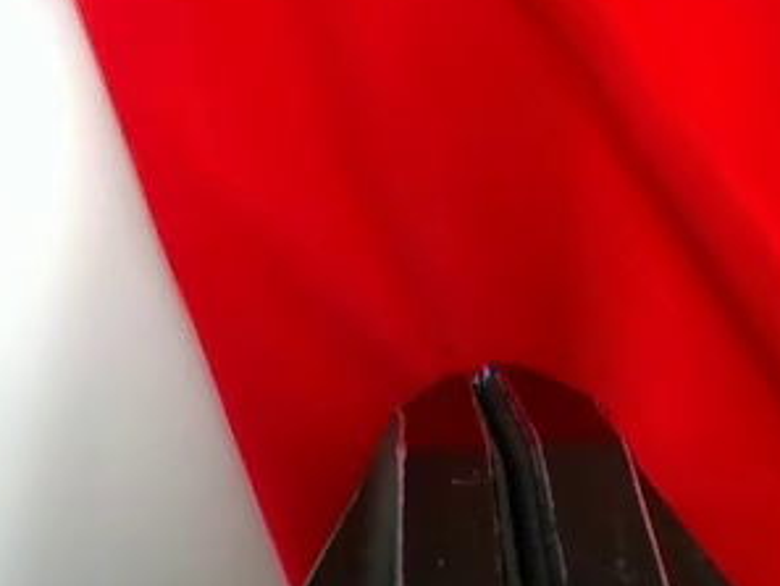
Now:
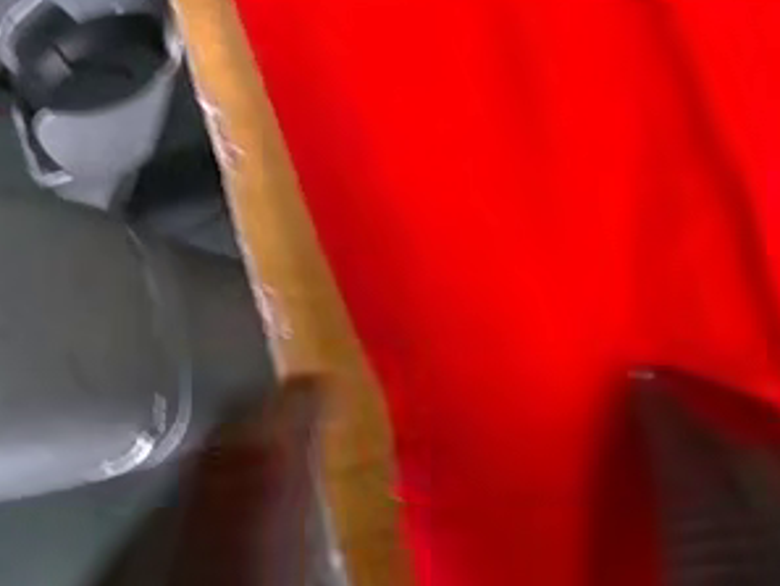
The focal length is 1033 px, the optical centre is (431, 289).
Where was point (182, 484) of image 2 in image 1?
on the gripper
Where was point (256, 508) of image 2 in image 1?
on the gripper
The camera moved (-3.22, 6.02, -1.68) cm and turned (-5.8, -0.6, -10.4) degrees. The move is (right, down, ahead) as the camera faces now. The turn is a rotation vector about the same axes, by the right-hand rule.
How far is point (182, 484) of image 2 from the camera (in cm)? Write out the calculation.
In image 1: it moves with the camera, so can't triangulate
Estimated depth ≈ 7.9 cm
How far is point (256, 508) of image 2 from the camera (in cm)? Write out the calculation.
In image 1: it moves with the camera, so can't triangulate
Estimated depth ≈ 7.6 cm
